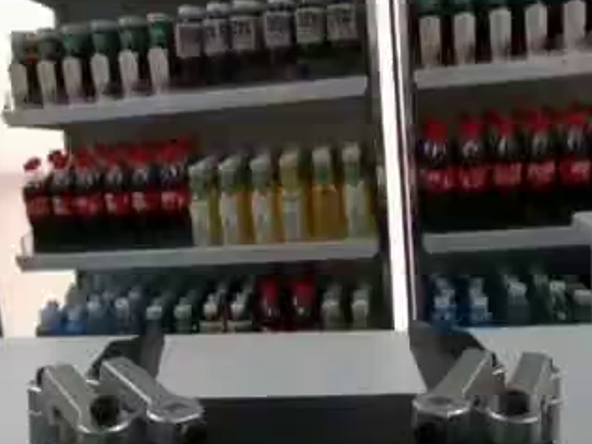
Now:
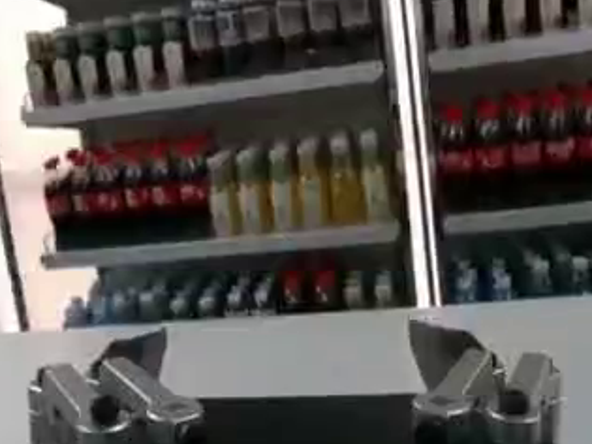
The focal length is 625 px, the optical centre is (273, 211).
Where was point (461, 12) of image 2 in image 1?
[447, 30]
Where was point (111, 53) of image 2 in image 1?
[97, 56]
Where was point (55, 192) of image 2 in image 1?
[34, 194]
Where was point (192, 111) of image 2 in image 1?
[176, 118]
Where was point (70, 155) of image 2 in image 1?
[52, 156]
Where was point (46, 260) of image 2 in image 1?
[22, 262]
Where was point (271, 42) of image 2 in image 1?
[257, 52]
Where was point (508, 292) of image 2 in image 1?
[485, 313]
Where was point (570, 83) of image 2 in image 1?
[553, 107]
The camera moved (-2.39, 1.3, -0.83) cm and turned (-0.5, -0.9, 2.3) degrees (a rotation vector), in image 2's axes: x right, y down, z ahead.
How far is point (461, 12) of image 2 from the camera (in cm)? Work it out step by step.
Same point in image 1: (447, 30)
Lens distortion: small
With the camera's turn undone = (447, 30) rotated by (0.5, 0.9, -2.3) degrees = (451, 16)
Shift in x = 451 - 461 = -10 px
Pixels from centre = 451 - 273 = 178 px
Depth = (focal length × move right - pixels from centre × move ahead) / shift = (625 × (-2.39) - 178 × (-0.83)) / (-10) = (-1493.75 - (-147.74)) / (-10) = -1346.01 / (-10) = 134.6 cm
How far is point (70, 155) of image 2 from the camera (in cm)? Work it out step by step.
Same point in image 1: (52, 156)
Lens distortion: small
With the camera's turn undone = (52, 156) rotated by (0.5, 0.9, -2.3) degrees = (61, 159)
Shift in x = 61 - 70 = -9 px, too small to triangulate
Estimated depth ≈ 166.0 cm
